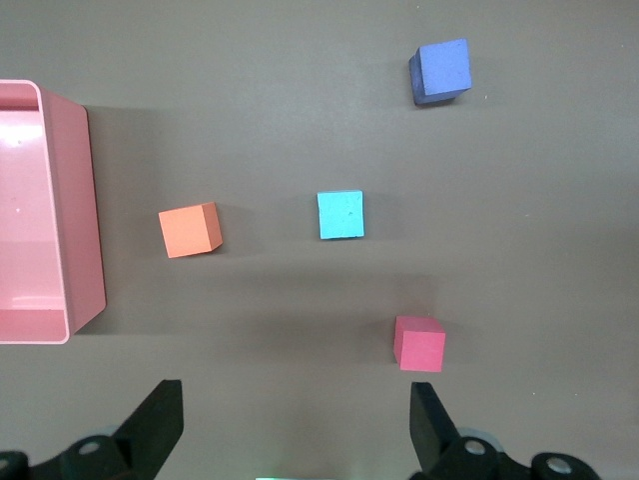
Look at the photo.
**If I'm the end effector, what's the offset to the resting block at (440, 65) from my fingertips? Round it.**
Approximately 15 centimeters right, 25 centimeters up and 33 centimeters forward.

